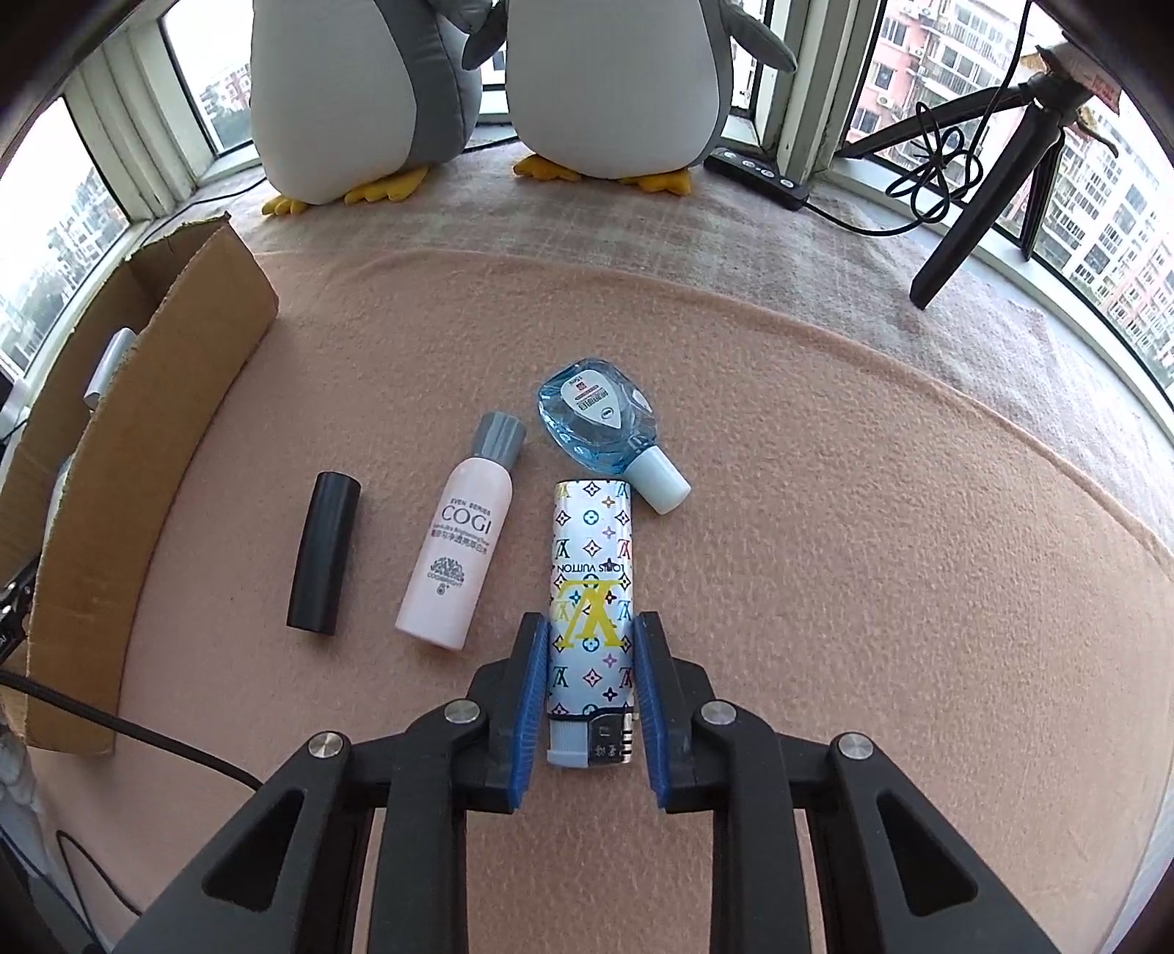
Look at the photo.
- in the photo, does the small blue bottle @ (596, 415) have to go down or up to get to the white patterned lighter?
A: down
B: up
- A: down
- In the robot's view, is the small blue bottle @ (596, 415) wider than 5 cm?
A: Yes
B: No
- B: No
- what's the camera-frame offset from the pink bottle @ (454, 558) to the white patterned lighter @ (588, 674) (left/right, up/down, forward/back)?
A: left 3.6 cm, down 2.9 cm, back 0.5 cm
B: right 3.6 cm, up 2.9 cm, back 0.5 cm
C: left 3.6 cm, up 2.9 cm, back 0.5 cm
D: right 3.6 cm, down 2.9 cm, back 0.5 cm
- D: right 3.6 cm, down 2.9 cm, back 0.5 cm
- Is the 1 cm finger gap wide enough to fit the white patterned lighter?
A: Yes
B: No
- B: No
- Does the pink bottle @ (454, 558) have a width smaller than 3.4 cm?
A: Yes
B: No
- A: Yes
